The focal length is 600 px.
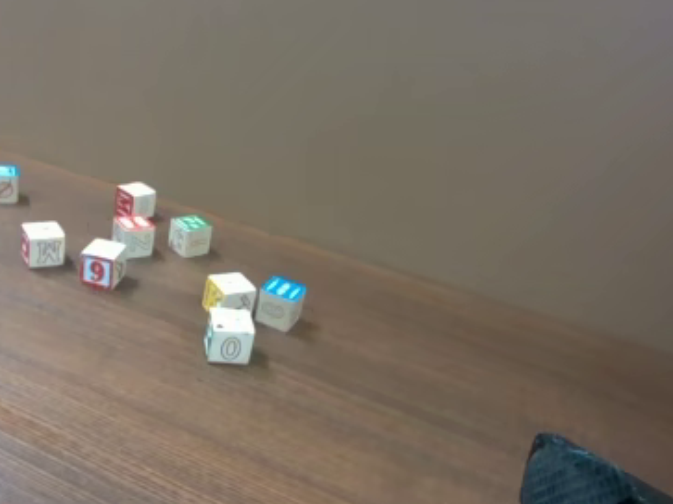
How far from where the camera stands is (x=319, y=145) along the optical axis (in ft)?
2.07

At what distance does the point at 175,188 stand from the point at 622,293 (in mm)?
472

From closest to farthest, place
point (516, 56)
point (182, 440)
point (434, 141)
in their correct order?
point (182, 440), point (516, 56), point (434, 141)

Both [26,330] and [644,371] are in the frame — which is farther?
[644,371]

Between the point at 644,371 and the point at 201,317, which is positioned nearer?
the point at 201,317

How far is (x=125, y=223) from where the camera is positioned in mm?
531

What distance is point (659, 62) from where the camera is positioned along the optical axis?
1.813 ft

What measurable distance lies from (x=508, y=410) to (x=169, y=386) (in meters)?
0.25

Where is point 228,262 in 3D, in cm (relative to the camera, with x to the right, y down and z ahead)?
(-10.5, 1.0, 57.7)

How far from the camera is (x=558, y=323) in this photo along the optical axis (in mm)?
634

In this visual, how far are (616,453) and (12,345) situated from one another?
42.9 centimetres

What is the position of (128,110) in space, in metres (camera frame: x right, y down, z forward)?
(-0.237, -0.163, 0.657)

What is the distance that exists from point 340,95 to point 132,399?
37.0 cm

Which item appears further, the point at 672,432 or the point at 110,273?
the point at 672,432

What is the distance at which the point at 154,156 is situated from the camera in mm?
670

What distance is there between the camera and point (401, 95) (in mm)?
598

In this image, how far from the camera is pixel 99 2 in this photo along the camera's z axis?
62.0 centimetres

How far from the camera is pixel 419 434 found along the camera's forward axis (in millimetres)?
419

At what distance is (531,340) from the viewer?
1.922 feet

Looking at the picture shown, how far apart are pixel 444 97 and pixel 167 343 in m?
0.35

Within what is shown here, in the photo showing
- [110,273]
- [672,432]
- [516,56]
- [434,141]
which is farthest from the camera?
[434,141]

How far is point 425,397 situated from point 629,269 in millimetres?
277

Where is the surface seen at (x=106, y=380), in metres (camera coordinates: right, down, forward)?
(-0.151, 0.085, 0.379)
